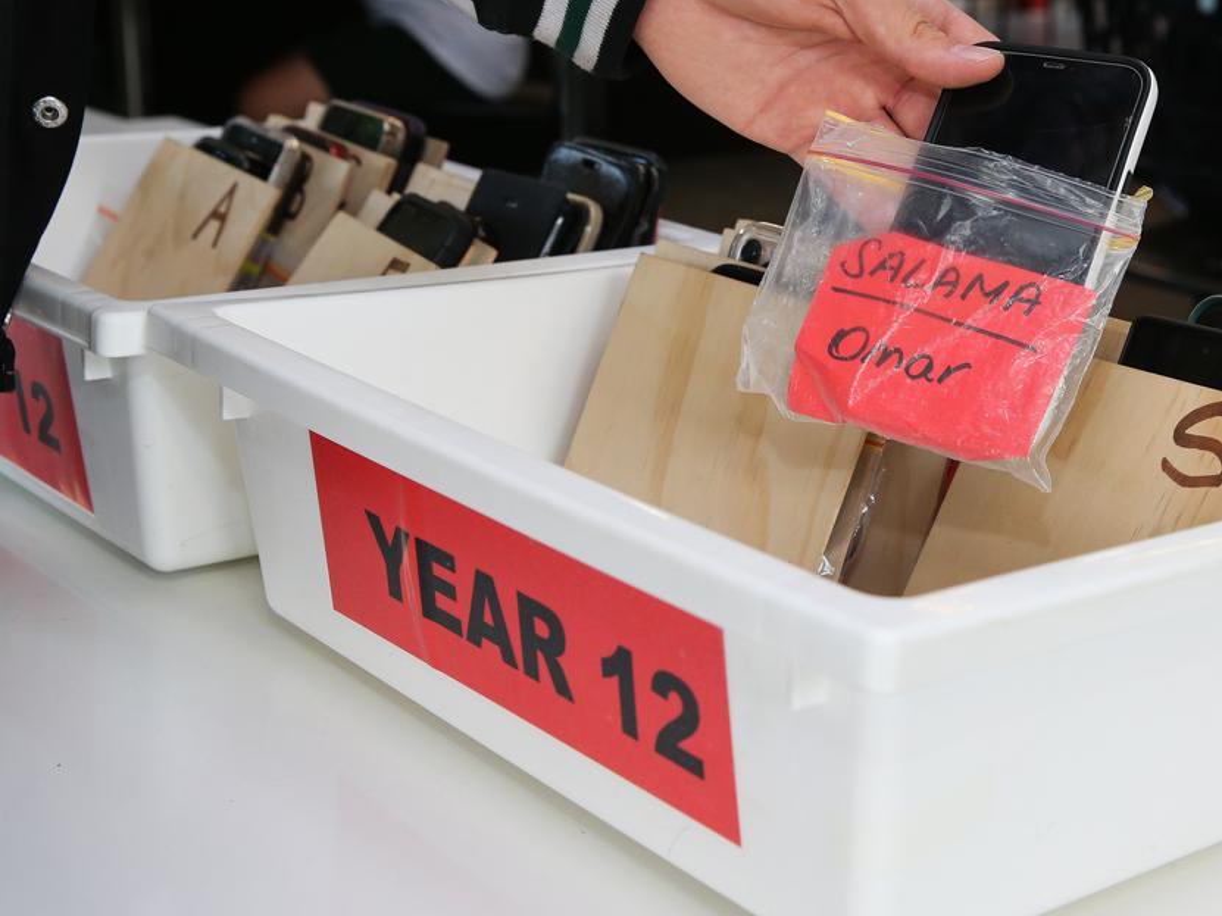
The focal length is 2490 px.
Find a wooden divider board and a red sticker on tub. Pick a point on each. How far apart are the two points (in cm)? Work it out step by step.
Wooden divider board: at (1122, 477), depth ≈ 90.3 cm
Red sticker on tub: at (536, 634), depth ≈ 84.3 cm
Offset in the image plane ≈ 21.4 cm
Depth offset = 90.3 - 84.3 = 6.0 cm
Straight-line distance = √(offset in the image plane² + depth offset²) = √(21.4² + 6.0²) = 22.2 cm
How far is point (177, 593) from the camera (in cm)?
103.2
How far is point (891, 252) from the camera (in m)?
0.914
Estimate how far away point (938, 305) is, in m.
0.898
